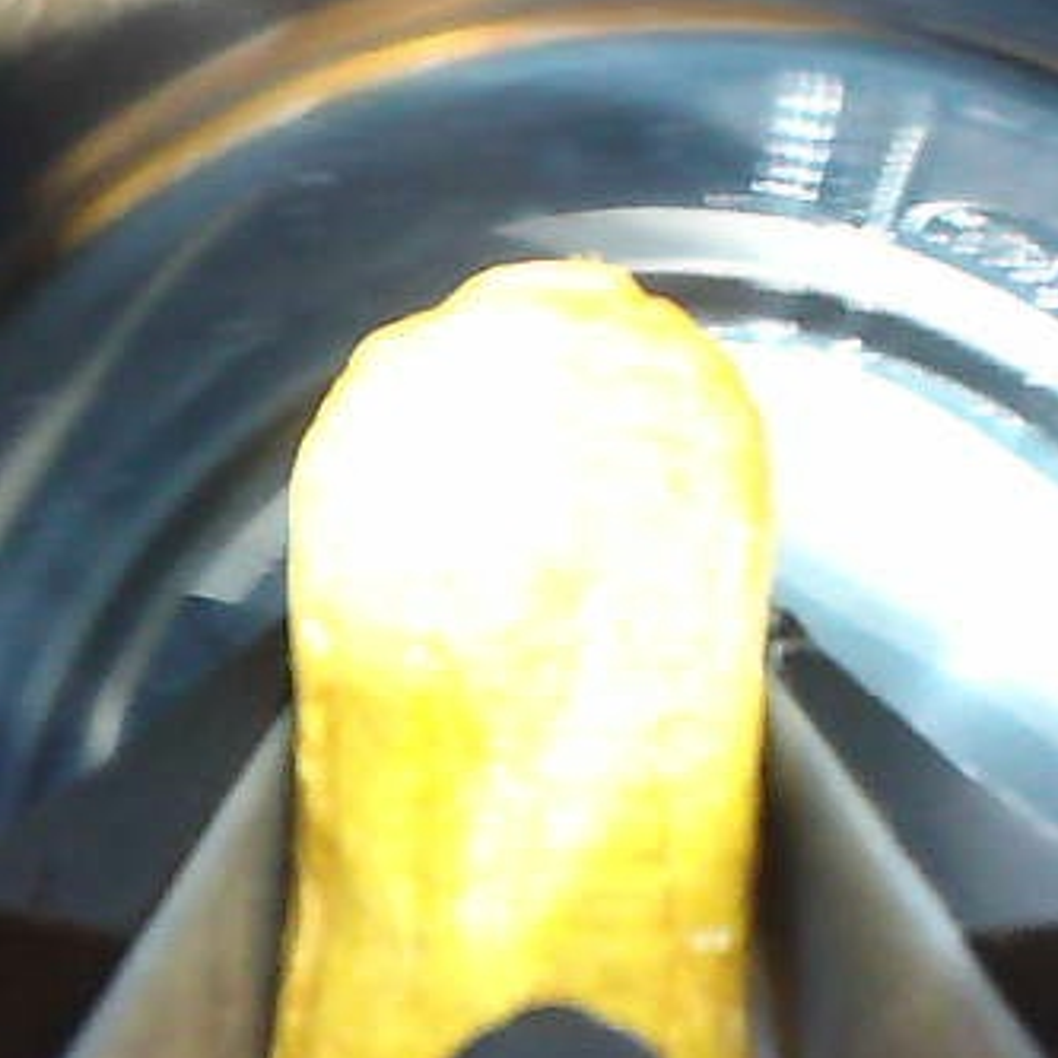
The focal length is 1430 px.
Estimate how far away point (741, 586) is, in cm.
10.0
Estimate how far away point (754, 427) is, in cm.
10.5
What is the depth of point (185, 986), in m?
0.079
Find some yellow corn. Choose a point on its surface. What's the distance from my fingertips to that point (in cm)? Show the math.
Where the fingertips would meet: at (529, 637), depth: about 13.4 cm
Yellow corn: at (529, 557), depth: about 9.6 cm
Forward = object depth - fingertip depth = 9.6 - 13.4 = -3.8 cm
Right of the fingertips: about 0.0 cm
Down from the fingertips: about -1.3 cm
Straight-line distance = sqrt(forward^2 + right^2 + down^2) = sqrt((-3.8)^2 + 0.0^2 + (-1.3)^2) = 4.0 cm
